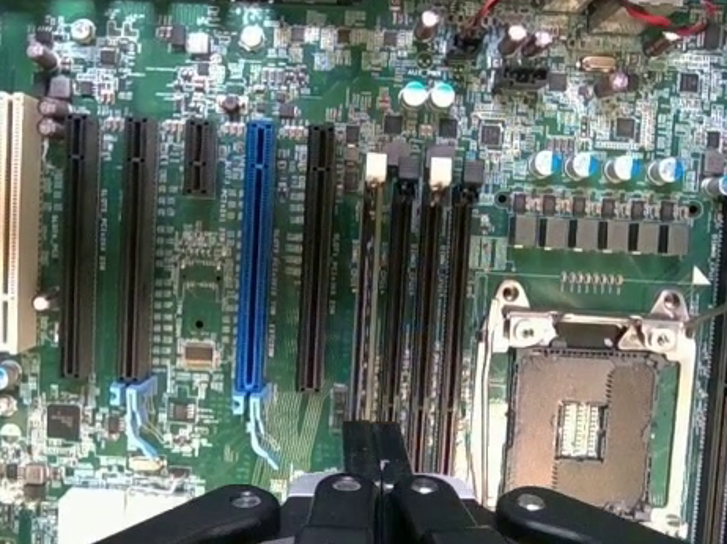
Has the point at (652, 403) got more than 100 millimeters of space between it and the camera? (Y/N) Y
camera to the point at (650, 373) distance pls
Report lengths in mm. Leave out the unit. 221
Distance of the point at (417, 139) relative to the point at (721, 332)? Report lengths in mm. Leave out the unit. 126
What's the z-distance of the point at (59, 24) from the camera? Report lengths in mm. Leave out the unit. 205
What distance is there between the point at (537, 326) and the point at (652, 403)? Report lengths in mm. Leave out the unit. 51
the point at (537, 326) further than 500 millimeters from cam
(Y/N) N
